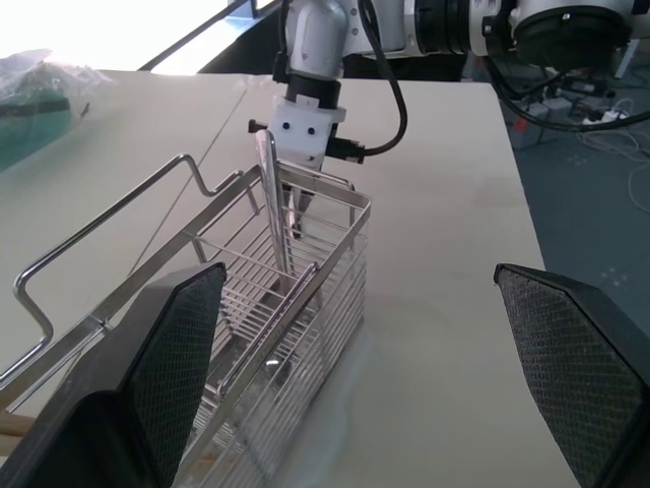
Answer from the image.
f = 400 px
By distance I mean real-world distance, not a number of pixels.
Input: Between the spot at pixel column 291, row 391 and the spot at pixel column 531, row 241, what's the distance? Round it.
Output: Around 28 cm, point to point.
Input: Is the distance from the camera to the spot at pixel column 288, row 56 smaller than the distance from the camera to the spot at pixel column 369, row 203? Return a boolean.
Output: False
Input: closer to camera: the spot at pixel column 291, row 391 or the spot at pixel column 248, row 97?
Output: Looks like the spot at pixel column 291, row 391.
Input: Determine whether the spot at pixel column 298, row 431 is positioned farther from the camera than the spot at pixel column 283, row 393. Return a boolean.
Output: True
Input: how far away is the spot at pixel column 248, row 97 from the spot at pixel column 298, row 431
Round it.
Output: approx 51 cm
Input: Find the depth of the spot at pixel column 531, row 241. Round it.
Output: Roughly 39 cm.
